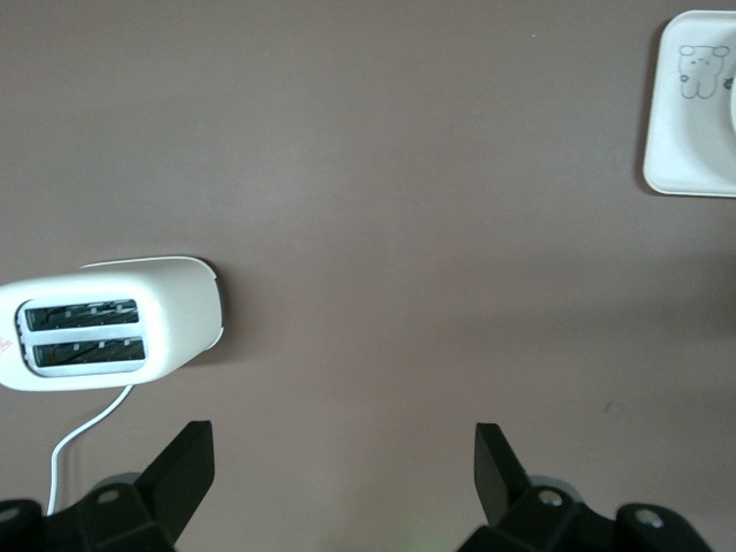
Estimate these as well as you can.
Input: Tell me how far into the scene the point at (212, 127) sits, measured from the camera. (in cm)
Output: 60.1 cm
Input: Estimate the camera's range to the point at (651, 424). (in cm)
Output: 63.1 cm
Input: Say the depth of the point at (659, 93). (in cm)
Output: 56.3 cm
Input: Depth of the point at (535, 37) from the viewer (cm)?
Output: 56.6 cm
